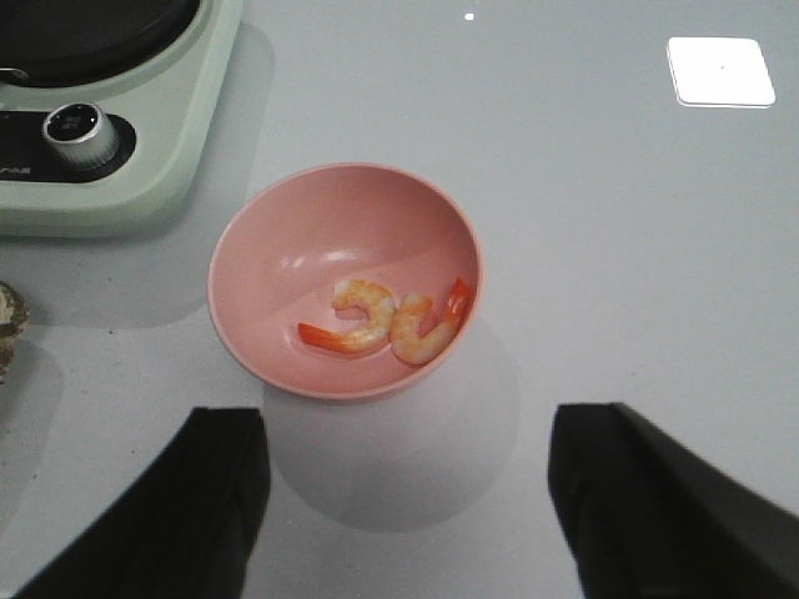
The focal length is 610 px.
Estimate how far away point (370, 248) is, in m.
0.355
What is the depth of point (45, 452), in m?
0.320
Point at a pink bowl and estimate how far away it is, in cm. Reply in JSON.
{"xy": [333, 224], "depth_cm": 34.8}
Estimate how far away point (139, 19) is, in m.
0.379
